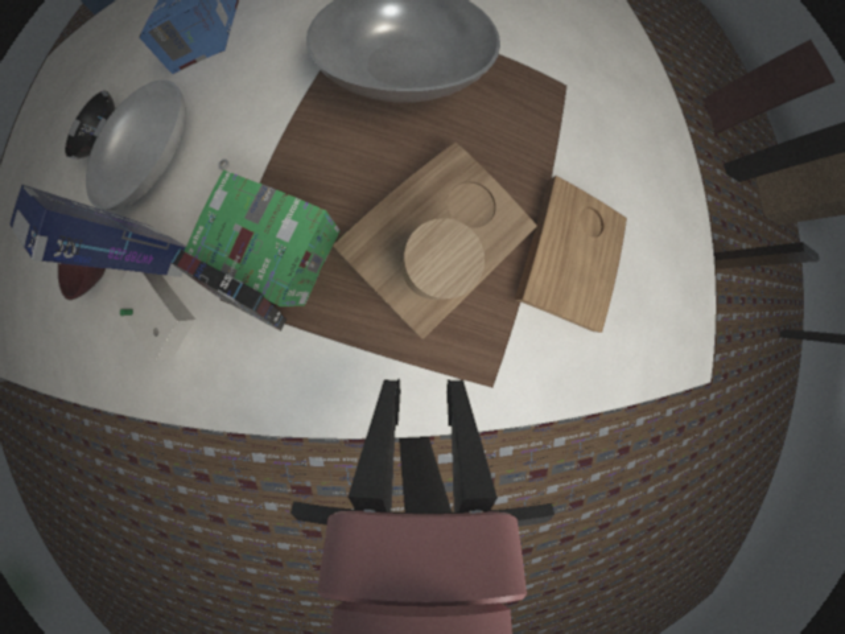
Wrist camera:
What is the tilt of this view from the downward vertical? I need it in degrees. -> 6°.
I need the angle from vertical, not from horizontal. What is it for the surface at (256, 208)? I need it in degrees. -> 90°.
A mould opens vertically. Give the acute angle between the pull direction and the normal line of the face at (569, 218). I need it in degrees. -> 0°.
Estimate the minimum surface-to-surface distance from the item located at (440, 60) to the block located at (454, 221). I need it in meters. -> 0.04 meters.
